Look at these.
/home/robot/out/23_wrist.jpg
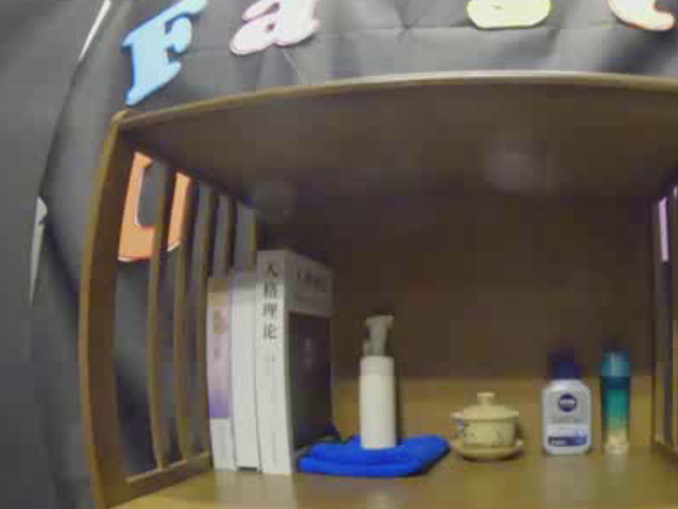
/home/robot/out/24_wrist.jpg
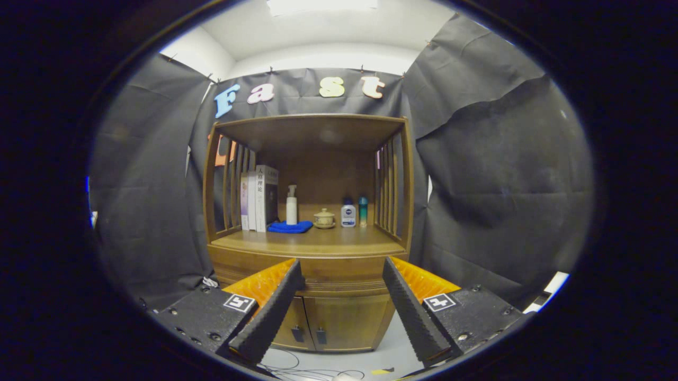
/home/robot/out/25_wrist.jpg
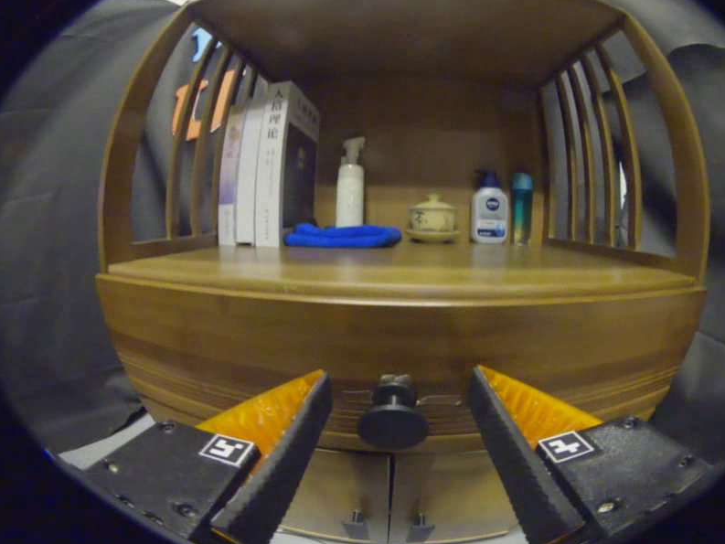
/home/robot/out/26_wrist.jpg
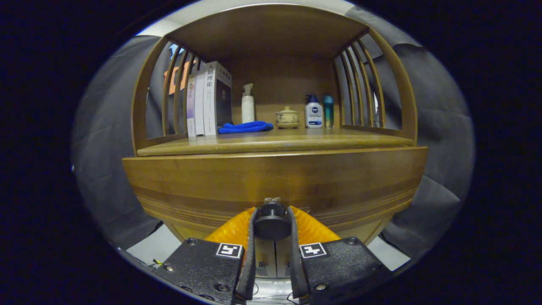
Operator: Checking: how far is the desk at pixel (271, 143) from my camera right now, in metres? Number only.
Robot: 0.165
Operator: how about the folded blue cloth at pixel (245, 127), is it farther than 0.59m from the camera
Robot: no
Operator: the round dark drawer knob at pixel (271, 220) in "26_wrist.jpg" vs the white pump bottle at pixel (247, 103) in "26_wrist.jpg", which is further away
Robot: white pump bottle
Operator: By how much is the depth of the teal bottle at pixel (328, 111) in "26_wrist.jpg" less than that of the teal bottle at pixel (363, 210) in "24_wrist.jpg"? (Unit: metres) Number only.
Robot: 0.257
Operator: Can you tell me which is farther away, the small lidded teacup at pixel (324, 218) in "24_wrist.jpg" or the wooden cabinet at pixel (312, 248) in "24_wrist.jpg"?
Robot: small lidded teacup
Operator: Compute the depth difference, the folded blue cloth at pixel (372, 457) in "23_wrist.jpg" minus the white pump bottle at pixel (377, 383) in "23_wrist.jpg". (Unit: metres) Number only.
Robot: -0.112
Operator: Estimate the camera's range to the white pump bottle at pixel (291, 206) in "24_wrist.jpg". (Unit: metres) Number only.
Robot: 0.674
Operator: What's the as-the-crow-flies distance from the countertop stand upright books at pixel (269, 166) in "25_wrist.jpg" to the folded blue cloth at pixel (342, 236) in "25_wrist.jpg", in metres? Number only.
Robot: 0.147
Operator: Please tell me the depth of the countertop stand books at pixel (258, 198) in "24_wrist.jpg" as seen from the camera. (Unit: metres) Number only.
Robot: 0.552
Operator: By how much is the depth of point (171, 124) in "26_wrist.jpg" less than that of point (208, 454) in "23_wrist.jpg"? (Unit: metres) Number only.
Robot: 0.314
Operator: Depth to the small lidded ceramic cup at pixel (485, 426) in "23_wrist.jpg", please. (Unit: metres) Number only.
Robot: 0.590
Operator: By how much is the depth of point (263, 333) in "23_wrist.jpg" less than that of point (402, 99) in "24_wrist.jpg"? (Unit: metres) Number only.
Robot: 0.519
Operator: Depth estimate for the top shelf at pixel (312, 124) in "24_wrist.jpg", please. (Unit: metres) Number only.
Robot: 0.439
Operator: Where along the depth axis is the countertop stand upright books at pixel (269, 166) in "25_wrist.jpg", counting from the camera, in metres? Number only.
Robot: 0.355
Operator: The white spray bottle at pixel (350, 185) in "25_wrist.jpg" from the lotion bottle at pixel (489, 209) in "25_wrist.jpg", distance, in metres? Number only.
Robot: 0.232
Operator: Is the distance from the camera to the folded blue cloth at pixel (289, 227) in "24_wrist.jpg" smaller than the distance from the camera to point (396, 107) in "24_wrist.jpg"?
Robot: yes
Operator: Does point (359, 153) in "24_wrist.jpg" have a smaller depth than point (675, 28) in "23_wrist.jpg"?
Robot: yes
